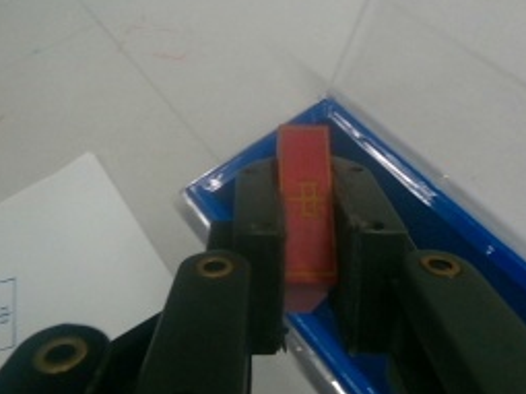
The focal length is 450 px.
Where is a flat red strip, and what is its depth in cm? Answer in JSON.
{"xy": [304, 203], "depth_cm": 9.1}
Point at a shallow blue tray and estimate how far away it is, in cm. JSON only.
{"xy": [481, 234], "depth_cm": 17.1}
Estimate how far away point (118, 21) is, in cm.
28.4
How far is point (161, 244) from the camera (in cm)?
19.7
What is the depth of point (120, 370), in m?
0.06
